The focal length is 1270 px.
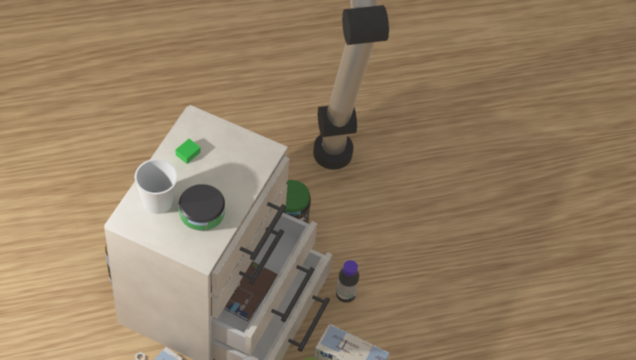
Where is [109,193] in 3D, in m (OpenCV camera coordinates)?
(-0.459, 0.029, 2.806)

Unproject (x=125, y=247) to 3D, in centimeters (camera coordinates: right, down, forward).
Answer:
(-35.4, 12.4, 234.3)

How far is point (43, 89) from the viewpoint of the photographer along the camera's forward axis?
9.694ft

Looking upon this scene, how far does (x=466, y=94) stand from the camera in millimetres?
3030

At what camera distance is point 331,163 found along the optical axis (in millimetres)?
2855

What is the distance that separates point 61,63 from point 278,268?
2.623 ft

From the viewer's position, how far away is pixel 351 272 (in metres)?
2.599

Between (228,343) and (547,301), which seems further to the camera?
(547,301)

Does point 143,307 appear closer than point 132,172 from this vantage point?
Yes

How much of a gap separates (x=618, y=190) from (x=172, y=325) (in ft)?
3.533

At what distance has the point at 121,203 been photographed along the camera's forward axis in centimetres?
235.6

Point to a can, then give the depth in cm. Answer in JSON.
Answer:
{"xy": [202, 207], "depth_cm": 232.1}

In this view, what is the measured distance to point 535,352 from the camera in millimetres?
2653

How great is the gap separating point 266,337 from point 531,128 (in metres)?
0.836

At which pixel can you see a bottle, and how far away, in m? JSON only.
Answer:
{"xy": [348, 282], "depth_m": 2.622}

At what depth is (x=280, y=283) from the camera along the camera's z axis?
2.502 metres

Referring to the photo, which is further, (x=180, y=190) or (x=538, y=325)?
(x=538, y=325)

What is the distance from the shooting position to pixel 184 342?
8.368 feet

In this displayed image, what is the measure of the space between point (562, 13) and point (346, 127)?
29.92 inches
